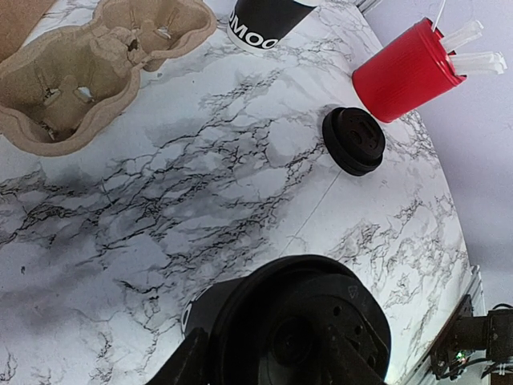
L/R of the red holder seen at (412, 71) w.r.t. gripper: Right.
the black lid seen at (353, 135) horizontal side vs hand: Right.
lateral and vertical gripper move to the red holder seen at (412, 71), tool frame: Right 20.2 centimeters, up 11.7 centimeters.
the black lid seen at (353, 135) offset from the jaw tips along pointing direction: 23.6 centimeters.
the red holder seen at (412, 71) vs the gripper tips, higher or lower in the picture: Higher.
